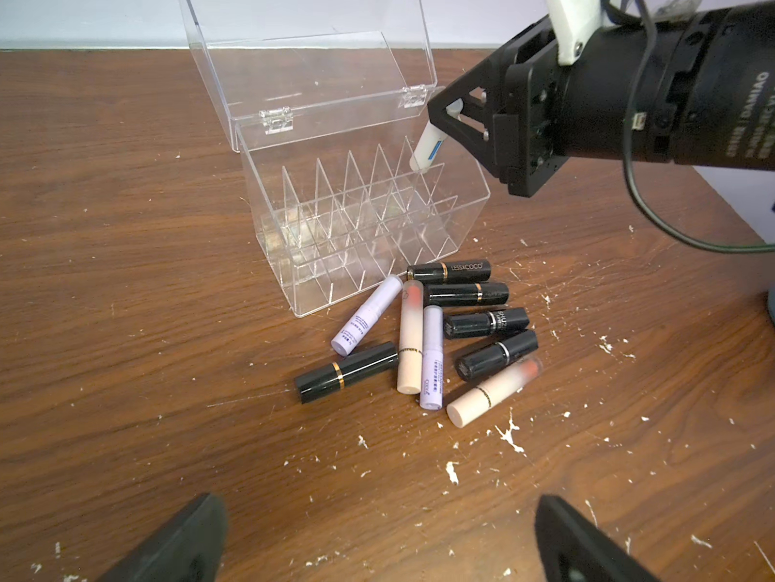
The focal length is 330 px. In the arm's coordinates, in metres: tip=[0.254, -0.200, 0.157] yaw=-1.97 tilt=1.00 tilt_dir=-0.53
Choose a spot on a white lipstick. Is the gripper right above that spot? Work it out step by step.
White lipstick: at (427, 146)
Spot straight below the gripper: (330, 511)
Gap right in the image ≈ 0.058 m
Gap up in the image ≈ 0.253 m
Image right, in the arm's axes = (cos(yaw), sin(yaw)) = (cos(-1.97), sin(-1.97)) = (-0.389, -0.921)
Image up, in the arm's axes = (-sin(yaw), cos(yaw)) = (0.921, -0.389)
Move = gap right × image right + gap up × image up = 0.058 × (-0.389, -0.921) + 0.253 × (0.921, -0.389) = (0.210, -0.152) m
Target = tip + move = (0.254, -0.200) + (0.210, -0.152) = (0.464, -0.352) m
Length of the move = √(0.210² + (-0.152)²) = 0.259 m
Lined up (within 0.02 m)? 0.259 ≥ 0.02, so no
